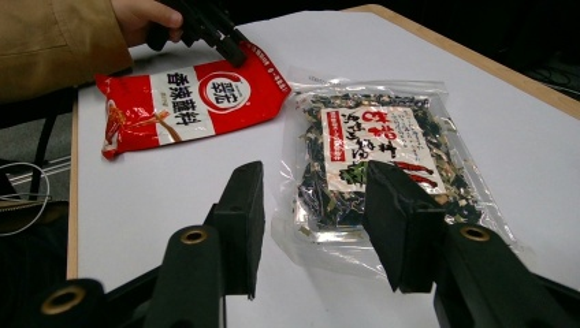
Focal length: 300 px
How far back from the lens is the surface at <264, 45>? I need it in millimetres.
468mm
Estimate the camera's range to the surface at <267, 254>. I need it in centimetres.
22.7cm
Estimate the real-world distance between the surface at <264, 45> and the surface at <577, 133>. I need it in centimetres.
40.7cm
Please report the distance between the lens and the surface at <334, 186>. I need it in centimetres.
24.8cm
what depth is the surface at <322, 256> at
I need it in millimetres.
210mm
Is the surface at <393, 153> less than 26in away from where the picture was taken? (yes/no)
Yes
